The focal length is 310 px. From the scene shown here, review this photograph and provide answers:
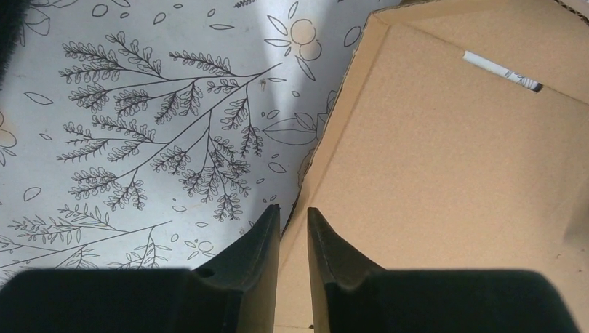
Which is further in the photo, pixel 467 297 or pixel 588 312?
pixel 588 312

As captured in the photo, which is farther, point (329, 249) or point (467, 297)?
point (329, 249)

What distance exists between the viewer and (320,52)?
0.136m

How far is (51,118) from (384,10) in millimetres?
149

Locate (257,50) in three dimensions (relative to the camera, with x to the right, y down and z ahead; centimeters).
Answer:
(-1.6, -4.9, 13.3)

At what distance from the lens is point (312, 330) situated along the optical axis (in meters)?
0.225

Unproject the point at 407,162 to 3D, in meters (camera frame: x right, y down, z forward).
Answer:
(0.061, -0.002, 0.166)

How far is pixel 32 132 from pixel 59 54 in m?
0.039

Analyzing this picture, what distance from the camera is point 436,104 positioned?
0.500 feet

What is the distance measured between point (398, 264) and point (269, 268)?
0.470ft

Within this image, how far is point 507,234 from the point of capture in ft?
0.655

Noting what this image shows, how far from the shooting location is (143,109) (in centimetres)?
14.0

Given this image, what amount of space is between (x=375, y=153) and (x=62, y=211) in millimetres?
163

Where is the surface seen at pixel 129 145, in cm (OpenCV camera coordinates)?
(-7.7, -1.0, 14.7)

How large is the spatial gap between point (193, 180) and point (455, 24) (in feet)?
0.466

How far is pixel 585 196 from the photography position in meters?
0.191

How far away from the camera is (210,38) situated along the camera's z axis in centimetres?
12.9

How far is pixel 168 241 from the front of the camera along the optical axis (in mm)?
176

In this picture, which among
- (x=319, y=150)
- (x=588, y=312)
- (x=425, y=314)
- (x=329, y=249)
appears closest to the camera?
(x=425, y=314)

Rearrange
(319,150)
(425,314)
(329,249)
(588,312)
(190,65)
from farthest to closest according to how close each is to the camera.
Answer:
(588,312), (319,150), (190,65), (329,249), (425,314)

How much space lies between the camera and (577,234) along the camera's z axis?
0.207 m

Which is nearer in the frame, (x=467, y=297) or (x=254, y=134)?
(x=467, y=297)
